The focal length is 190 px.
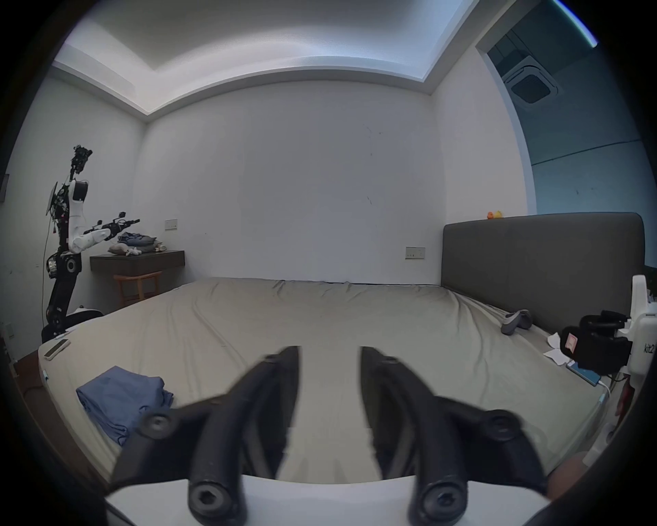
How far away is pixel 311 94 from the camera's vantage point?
4.254 feet

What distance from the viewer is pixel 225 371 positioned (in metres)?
0.40

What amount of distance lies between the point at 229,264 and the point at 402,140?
1777 mm

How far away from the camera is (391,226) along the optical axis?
144.3 cm

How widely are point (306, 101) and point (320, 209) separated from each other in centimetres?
102.3

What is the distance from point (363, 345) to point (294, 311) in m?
0.39

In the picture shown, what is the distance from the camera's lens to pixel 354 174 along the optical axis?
4.575 ft

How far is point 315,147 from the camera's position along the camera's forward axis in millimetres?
1364

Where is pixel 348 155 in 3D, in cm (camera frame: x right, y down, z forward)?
(15.6, -85.3, 137.5)

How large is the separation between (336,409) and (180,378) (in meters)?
0.38

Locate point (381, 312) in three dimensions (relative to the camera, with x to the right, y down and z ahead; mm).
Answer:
(245, 228, 877)

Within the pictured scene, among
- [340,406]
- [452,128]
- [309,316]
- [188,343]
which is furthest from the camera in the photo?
[452,128]

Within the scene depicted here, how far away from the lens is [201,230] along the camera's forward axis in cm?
142.9

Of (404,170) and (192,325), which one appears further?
(404,170)

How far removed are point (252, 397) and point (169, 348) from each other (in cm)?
63.4

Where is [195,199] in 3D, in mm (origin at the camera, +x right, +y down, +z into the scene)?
(-1174, -566, 1393)

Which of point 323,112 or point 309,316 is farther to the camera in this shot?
point 323,112

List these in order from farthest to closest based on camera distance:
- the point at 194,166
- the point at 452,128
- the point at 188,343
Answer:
the point at 194,166
the point at 452,128
the point at 188,343

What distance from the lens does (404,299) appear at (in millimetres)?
1077

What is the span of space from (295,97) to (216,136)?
0.80 meters

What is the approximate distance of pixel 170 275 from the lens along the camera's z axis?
1.46 meters

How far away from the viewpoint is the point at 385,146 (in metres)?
1.36

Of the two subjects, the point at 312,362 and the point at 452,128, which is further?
the point at 452,128
